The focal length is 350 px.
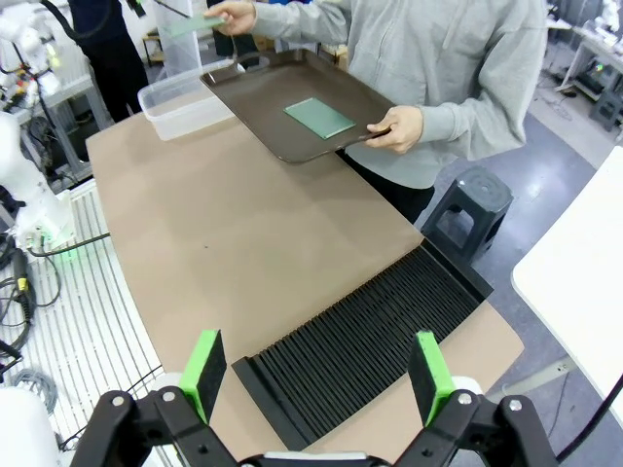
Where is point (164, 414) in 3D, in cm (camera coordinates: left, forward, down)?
(4.0, 8.0, 4.7)

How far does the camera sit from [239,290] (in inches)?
26.14

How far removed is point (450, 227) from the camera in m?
1.784

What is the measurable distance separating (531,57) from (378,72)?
1.103 feet

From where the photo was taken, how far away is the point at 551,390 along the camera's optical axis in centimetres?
128.4

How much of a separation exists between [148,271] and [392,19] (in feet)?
2.416

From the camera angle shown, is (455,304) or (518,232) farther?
(518,232)

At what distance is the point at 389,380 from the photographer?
550 millimetres

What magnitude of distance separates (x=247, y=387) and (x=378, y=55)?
705 millimetres

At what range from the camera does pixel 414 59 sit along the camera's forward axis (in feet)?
2.062

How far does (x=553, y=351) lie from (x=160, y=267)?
5.825 feet

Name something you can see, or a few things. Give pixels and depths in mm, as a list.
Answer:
- black rack [375, 335]: 599 mm

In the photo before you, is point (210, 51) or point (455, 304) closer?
point (455, 304)

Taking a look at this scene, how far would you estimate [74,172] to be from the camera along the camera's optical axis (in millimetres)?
1736

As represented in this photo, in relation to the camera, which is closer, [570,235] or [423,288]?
[423,288]

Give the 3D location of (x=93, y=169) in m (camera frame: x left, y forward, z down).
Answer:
(0.622, 0.853, -0.203)

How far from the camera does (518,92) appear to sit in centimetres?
53.8

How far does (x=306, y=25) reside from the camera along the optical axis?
29.15 inches
